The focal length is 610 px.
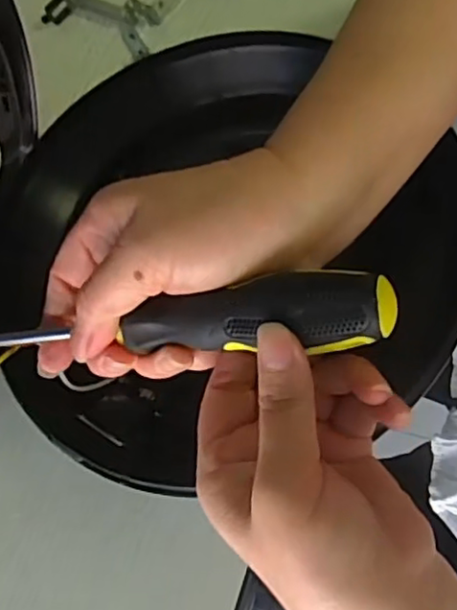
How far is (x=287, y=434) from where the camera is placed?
0.20m

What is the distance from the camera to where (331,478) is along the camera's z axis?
0.658ft

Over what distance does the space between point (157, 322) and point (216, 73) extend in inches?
8.03

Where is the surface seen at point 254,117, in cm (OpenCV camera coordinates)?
(2.0, -11.9, 39.3)

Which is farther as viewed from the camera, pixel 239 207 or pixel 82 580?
pixel 82 580

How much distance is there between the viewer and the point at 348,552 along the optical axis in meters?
0.19

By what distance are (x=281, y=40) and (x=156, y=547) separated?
0.938 ft

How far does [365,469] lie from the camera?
234mm

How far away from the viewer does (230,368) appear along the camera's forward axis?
9.75 inches

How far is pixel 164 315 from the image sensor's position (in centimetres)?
23.8

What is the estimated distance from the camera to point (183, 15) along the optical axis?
0.44 metres

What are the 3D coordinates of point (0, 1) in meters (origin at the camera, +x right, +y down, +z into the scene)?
(-0.104, -0.147, 0.324)

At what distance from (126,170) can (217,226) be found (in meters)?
0.19

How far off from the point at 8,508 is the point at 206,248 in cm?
20.8

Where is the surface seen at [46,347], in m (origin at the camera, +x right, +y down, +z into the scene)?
(-0.070, 0.017, 0.273)

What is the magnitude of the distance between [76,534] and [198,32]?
332 mm

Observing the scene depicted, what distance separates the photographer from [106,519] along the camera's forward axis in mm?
338

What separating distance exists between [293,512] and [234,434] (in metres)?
0.05

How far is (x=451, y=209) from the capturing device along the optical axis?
1.009 feet

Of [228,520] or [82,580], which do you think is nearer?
[228,520]
